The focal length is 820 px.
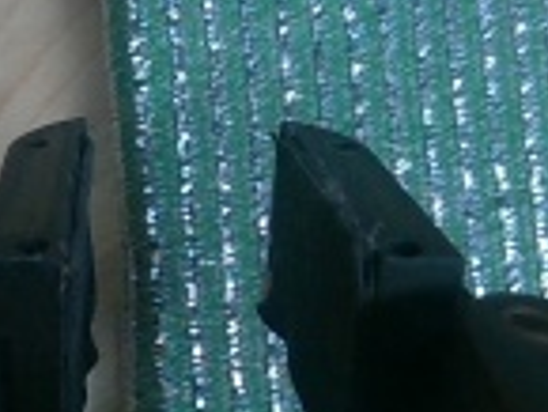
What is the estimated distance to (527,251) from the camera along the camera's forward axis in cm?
14.8

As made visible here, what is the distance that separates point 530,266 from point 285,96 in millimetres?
50

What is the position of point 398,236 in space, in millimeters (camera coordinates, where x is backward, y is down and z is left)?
(-81, 3, -11)

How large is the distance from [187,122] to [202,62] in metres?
0.01

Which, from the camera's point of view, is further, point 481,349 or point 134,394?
point 134,394

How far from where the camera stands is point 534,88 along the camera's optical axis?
15.9 centimetres

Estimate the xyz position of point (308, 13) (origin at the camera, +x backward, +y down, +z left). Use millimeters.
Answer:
(-148, -34, -5)

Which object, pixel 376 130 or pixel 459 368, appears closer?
pixel 459 368

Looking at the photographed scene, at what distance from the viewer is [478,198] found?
0.15m

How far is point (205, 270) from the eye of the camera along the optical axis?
0.449 ft

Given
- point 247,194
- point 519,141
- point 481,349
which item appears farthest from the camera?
point 519,141

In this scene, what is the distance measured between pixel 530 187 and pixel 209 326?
2.36 inches

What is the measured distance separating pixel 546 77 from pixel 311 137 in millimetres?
73

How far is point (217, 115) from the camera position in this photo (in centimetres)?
13.8

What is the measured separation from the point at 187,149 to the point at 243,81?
0.01 m

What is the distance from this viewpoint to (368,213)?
0.09 meters

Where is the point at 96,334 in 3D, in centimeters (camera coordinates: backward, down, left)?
(-13.9, 2.2, 3.1)

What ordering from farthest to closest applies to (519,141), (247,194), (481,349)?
(519,141) > (247,194) > (481,349)

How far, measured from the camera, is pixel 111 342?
140 mm

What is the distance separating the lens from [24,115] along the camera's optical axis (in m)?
0.14

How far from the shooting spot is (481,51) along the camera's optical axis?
0.16 metres

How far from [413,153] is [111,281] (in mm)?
55

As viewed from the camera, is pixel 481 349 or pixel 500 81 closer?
pixel 481 349
